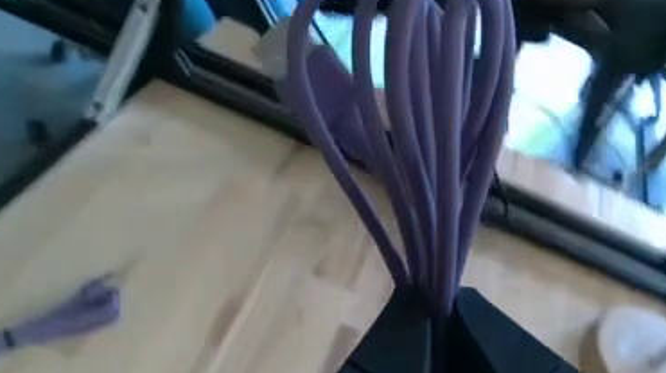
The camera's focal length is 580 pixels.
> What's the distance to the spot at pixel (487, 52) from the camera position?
approximately 9.6cm
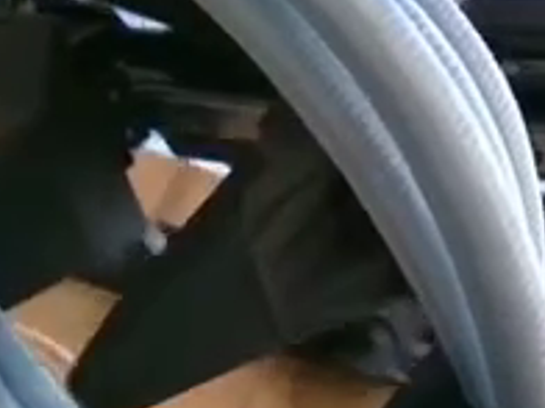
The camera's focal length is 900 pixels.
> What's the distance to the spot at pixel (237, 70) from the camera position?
approximately 21.1cm
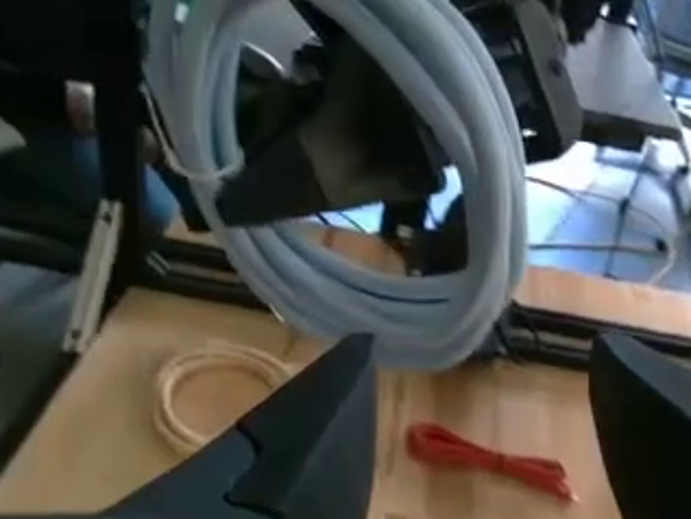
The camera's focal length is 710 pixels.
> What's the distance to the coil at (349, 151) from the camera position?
approximately 25.3cm
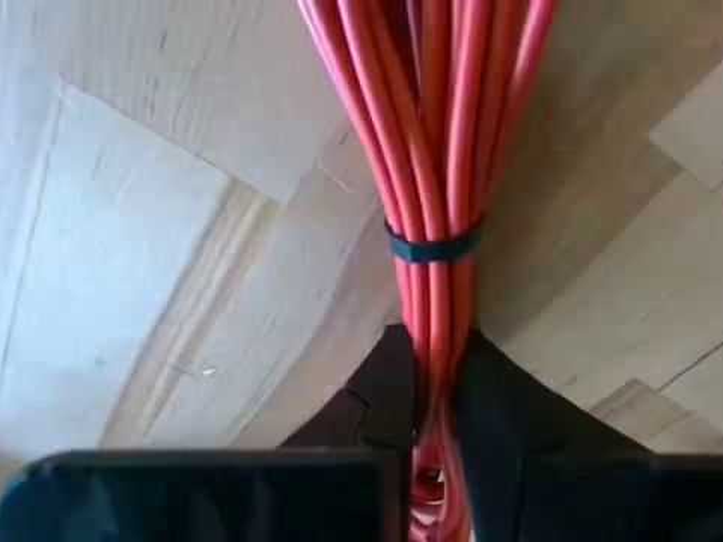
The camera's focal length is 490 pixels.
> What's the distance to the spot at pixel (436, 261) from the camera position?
approximately 7.9cm
